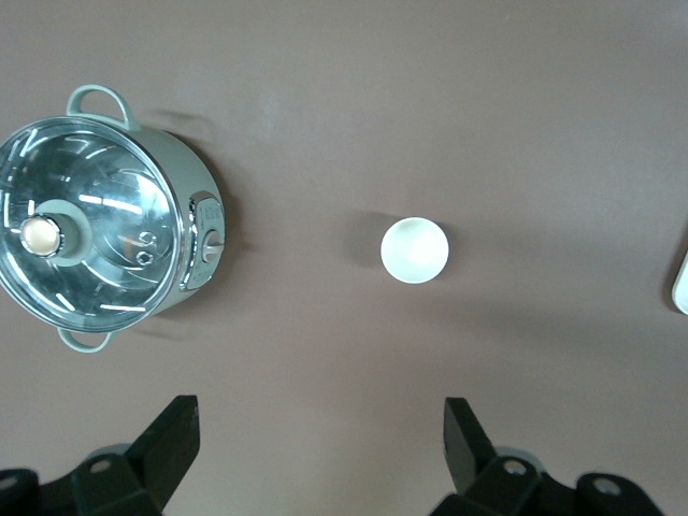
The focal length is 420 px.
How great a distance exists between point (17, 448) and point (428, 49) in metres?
0.885

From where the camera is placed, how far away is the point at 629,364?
564 millimetres

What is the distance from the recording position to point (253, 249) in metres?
0.585

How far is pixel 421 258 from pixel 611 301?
278 millimetres

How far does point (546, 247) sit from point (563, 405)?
229mm

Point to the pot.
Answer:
[102, 263]

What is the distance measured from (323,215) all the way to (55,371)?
49.9 centimetres

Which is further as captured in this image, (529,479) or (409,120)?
(409,120)

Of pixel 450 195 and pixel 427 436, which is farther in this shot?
pixel 427 436

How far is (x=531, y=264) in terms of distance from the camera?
0.551 m

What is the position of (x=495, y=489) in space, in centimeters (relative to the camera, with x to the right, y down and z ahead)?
(3.4, 5.3, 9.6)

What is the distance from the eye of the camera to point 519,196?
53.6cm

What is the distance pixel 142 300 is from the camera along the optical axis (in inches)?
19.40

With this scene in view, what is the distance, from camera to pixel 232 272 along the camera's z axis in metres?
0.594

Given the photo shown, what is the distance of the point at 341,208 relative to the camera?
22.11 inches

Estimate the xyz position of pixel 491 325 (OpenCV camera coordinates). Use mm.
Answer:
(199, 86, 572)

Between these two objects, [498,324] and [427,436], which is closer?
[498,324]

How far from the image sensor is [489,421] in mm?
599
